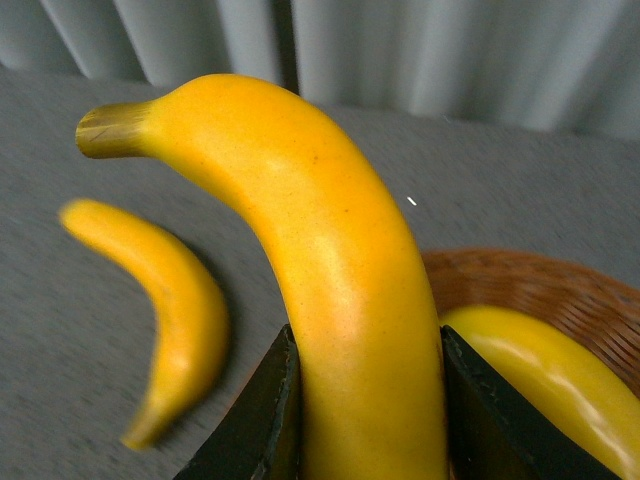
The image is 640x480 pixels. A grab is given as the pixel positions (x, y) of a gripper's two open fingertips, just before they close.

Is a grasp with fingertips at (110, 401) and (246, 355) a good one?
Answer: No

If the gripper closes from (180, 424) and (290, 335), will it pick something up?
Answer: No

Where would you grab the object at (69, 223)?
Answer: [[131, 301], [218, 260]]

